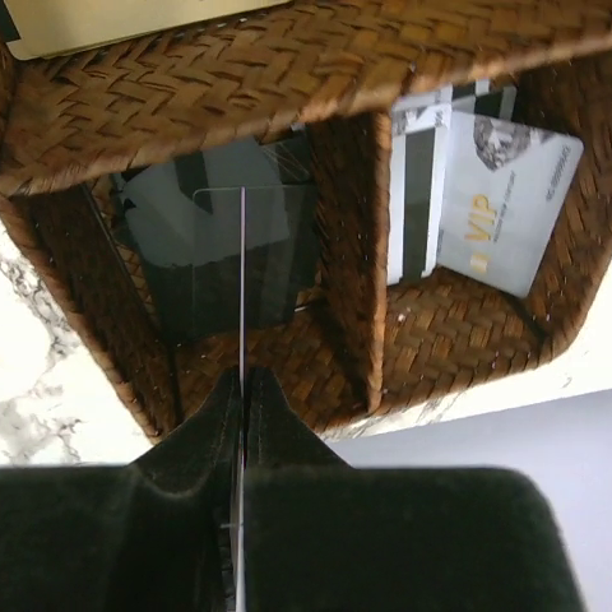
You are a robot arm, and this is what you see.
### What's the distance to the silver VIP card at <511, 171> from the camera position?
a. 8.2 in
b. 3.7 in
a

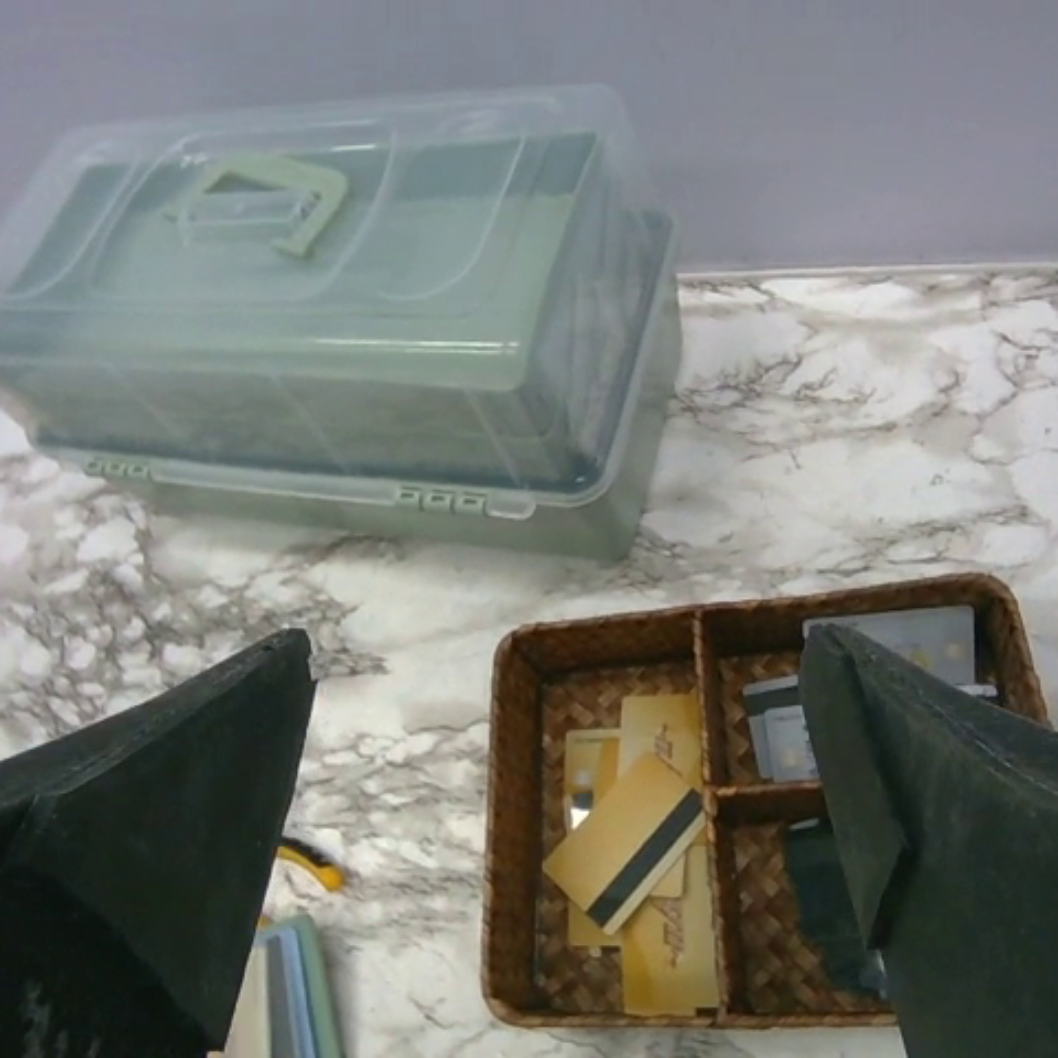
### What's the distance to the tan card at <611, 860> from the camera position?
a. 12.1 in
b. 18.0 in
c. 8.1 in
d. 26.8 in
b

